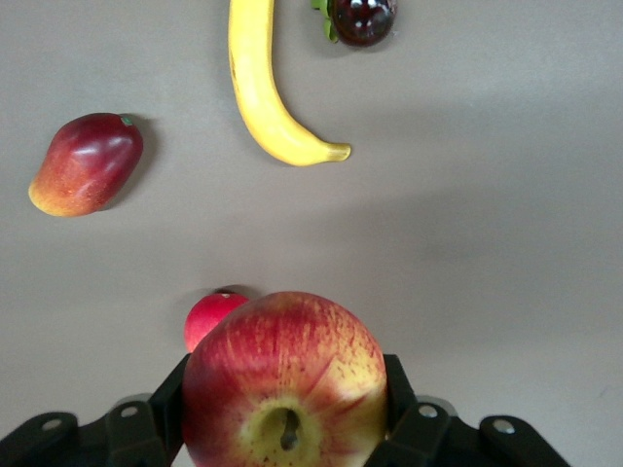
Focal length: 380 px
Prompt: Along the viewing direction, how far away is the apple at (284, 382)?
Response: 11.7 cm

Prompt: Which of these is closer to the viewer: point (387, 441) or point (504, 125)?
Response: point (387, 441)

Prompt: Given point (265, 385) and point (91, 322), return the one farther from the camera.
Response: point (91, 322)

